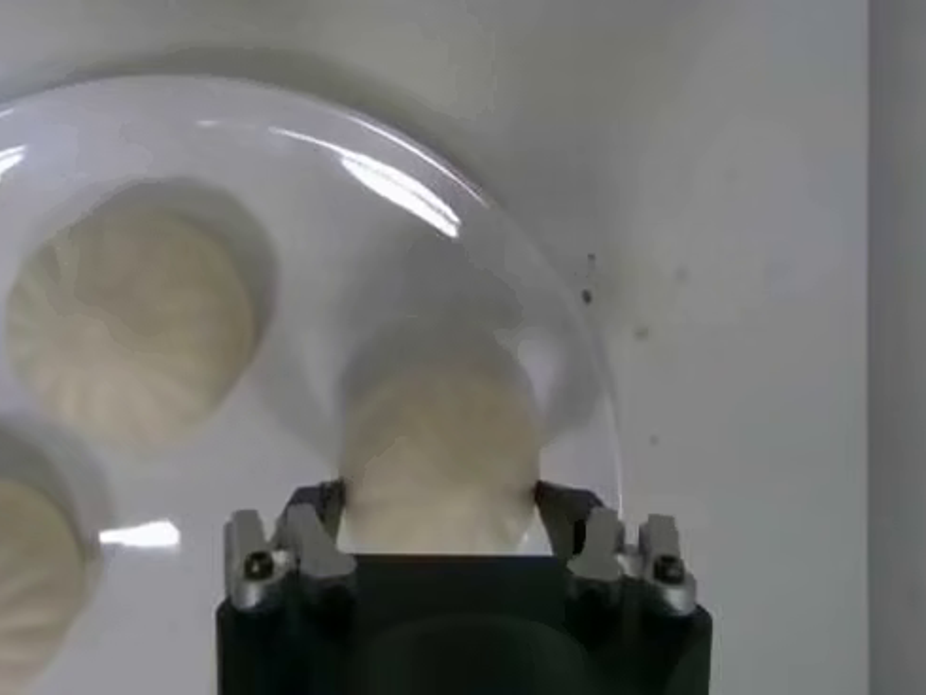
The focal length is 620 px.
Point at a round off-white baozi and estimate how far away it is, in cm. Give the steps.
Position in the image: (131, 318)
Edge pixels: (43, 403), (221, 247)
Size in the image = sqrt((221 - 43)^2 + (403 - 247)^2) = 237 px
True size ≈ 8.1 cm
Distance = focal length * true size / size in the image = 620 * 8.1 / 237 = 21.2 cm
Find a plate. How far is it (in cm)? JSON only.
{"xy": [378, 246], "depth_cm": 24.0}
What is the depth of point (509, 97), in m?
0.26
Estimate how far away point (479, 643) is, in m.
0.13
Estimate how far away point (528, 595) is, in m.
0.15
